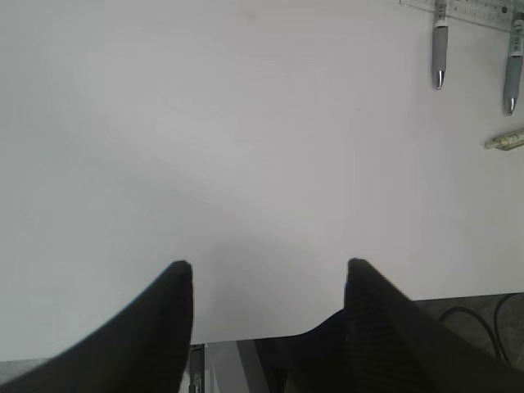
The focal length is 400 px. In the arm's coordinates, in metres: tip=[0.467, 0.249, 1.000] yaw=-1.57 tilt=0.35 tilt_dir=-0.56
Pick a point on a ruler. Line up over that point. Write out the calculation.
Ruler: at (494, 14)
Spot straight below the gripper: (215, 198)
Gap right in the picture ~ 0.260 m
Gap up in the picture ~ 0.173 m
Picture right, in the arm's axes = (cos(yaw), sin(yaw)) = (cos(-1.57), sin(-1.57)) = (0.001, -1.000)
Picture up, in the arm's axes = (-sin(yaw), cos(yaw)) = (1.000, 0.001)
Move = gap right * picture right + gap up * picture up = 0.260 * (0.001, -1.000) + 0.173 * (1.000, 0.001) = (0.173, -0.260) m
Goal = tip + move = (0.467, 0.249) + (0.173, -0.260) = (0.640, -0.011) m
Distance to move = sqrt(0.173**2 + (-0.260)**2) = 0.312 m
Already lined up (within 0.02 m)? 0.312 >= 0.02, so no
